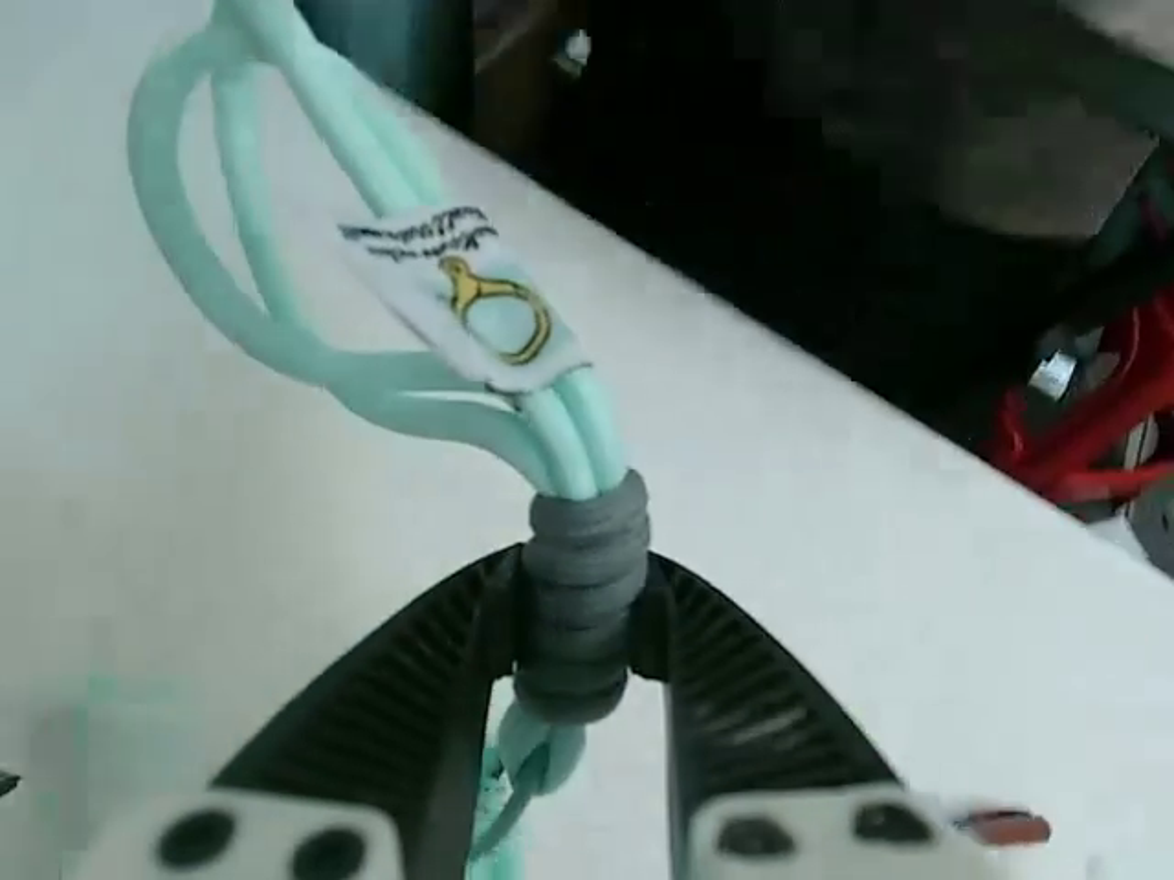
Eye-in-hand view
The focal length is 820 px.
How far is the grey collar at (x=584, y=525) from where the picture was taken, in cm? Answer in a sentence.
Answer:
The distance between the lens and the grey collar at (x=584, y=525) is 12.1 centimeters.
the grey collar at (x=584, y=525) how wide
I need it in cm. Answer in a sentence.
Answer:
The grey collar at (x=584, y=525) is approximately 1.7 centimeters in width.
